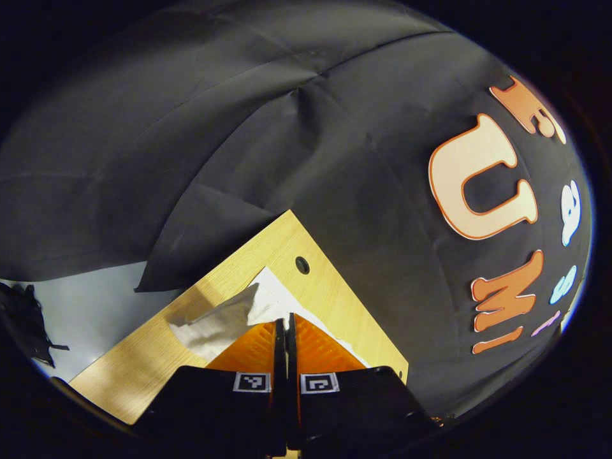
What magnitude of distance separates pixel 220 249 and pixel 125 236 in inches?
14.06

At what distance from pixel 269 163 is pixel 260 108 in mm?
161

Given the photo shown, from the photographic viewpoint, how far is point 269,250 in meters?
0.48

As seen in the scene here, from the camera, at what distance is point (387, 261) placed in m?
0.56

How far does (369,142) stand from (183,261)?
0.74 m

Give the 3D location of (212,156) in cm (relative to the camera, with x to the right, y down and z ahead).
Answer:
(-21.9, -20.1, 42.2)

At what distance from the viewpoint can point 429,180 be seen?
0.42 metres

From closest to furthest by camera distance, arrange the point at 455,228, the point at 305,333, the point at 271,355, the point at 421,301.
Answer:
the point at 271,355 → the point at 305,333 → the point at 455,228 → the point at 421,301

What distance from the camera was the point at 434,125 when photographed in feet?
1.13

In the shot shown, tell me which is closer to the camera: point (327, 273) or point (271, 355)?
point (271, 355)

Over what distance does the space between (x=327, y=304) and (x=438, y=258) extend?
1.143ft

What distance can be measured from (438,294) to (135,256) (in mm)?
1175

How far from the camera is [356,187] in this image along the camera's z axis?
1.642 ft

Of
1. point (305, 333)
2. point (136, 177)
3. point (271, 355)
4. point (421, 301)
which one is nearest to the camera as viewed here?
point (271, 355)

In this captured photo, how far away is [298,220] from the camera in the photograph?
0.63 metres

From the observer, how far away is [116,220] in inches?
15.57

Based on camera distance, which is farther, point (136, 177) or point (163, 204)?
point (163, 204)

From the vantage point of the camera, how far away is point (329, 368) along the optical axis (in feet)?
0.24

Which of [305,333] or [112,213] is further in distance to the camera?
[112,213]

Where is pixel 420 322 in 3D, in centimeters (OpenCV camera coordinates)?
(43.3, 38.1, 59.2)

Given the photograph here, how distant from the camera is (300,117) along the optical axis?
1.315 ft

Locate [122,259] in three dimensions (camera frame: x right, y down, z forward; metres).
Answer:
(-0.784, 0.147, 0.606)

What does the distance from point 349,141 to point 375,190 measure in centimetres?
15.4
